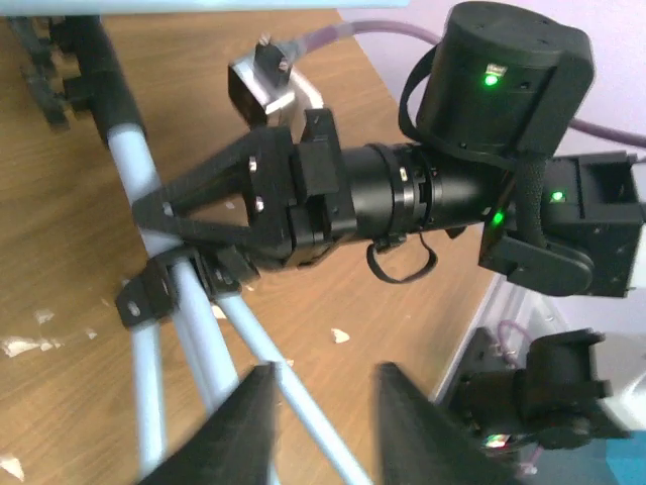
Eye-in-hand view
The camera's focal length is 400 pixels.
### Give me the range from the camera to the spot at (111, 260).
I'd say 25.7 centimetres.

### From this vantage point, how far off is the spot at (630, 189)?
Roughly 20.6 centimetres.

### What distance is the spot at (282, 243) from the camera at?
Somewhere near 18.7 centimetres.

